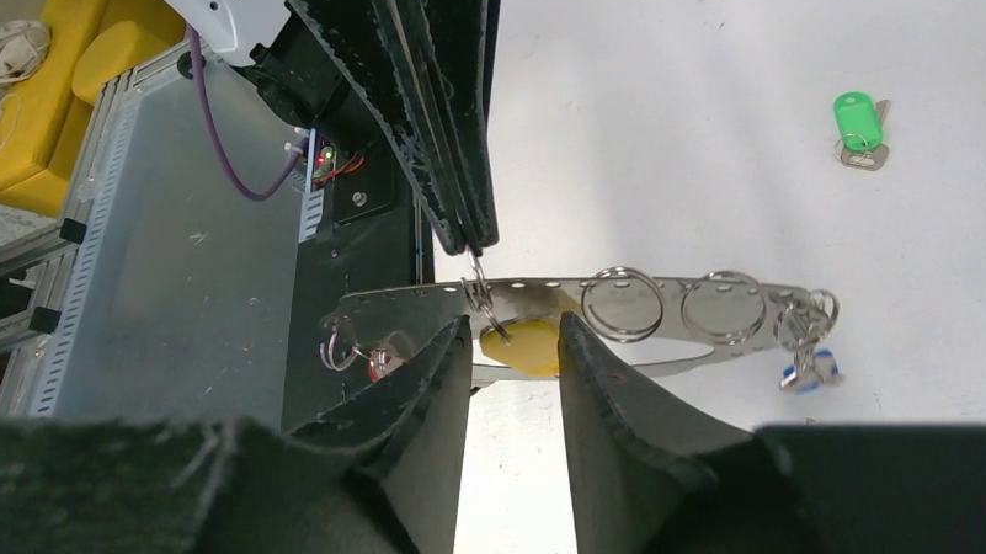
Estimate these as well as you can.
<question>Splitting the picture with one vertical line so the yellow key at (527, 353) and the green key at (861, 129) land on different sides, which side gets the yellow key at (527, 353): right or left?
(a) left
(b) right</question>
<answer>a</answer>
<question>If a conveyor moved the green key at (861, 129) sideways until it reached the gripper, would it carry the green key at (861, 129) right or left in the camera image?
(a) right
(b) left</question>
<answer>b</answer>
